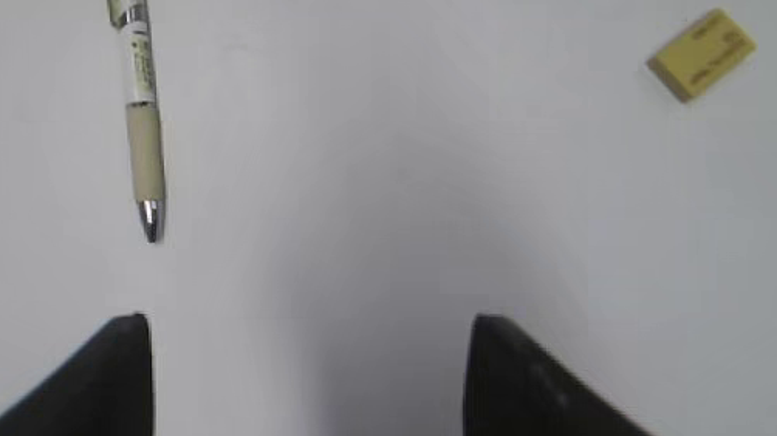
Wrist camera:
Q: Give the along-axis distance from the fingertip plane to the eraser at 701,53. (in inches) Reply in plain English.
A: Looks like 7.5 in.
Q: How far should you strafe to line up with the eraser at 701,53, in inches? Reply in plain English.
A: Maybe 6.0 in to the right.
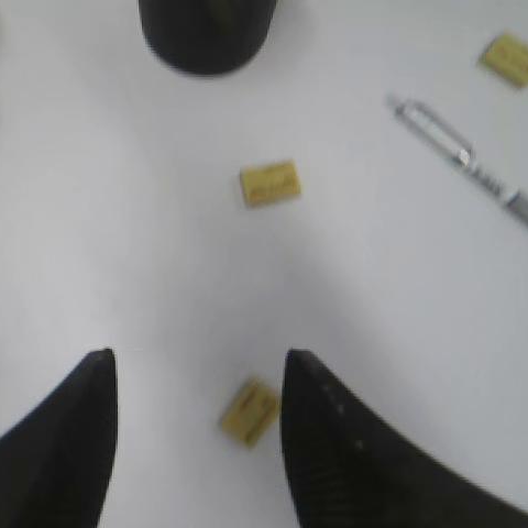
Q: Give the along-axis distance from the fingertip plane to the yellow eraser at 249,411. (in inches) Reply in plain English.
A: Looks like 5.5 in.
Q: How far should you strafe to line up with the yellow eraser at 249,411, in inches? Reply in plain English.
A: Maybe 1.2 in to the right.
